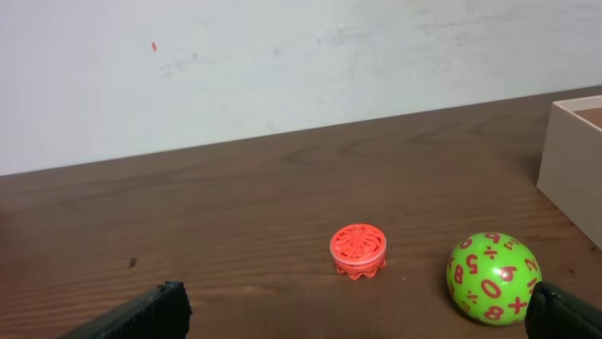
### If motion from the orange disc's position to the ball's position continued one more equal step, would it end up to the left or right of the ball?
right

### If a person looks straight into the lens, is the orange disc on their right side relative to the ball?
yes

